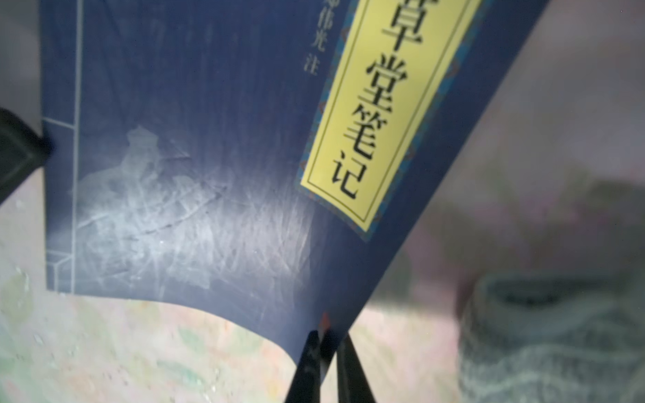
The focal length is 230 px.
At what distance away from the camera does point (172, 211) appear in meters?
0.100

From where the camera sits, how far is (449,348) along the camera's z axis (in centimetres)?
10.7

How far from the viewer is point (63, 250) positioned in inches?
4.70

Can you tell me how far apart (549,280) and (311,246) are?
0.091 metres

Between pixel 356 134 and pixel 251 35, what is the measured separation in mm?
45

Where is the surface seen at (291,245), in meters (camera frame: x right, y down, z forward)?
(-0.012, 0.016, 0.092)

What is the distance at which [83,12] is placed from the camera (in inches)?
3.23

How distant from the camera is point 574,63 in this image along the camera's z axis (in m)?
0.070

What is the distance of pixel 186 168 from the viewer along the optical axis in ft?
0.306

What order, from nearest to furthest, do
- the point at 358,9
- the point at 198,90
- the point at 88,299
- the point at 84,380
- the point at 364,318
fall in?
the point at 358,9 → the point at 198,90 → the point at 364,318 → the point at 88,299 → the point at 84,380

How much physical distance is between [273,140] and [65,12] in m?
0.088

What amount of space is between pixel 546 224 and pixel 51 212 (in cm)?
21.0

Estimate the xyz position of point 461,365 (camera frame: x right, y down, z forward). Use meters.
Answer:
(0.063, 0.070, 0.108)

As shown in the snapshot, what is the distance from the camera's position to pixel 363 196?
76mm

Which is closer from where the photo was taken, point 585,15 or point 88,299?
point 585,15

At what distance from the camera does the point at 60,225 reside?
11.1cm

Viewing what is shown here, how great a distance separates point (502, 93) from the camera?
7.5 centimetres

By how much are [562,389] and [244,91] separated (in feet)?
0.553

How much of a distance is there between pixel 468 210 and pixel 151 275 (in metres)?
0.147

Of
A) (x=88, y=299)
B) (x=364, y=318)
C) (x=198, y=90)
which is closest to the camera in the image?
(x=198, y=90)

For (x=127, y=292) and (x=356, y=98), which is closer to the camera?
(x=356, y=98)

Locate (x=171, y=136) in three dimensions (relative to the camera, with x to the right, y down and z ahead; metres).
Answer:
(-0.060, -0.024, 0.091)

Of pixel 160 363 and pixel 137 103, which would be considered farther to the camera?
pixel 160 363
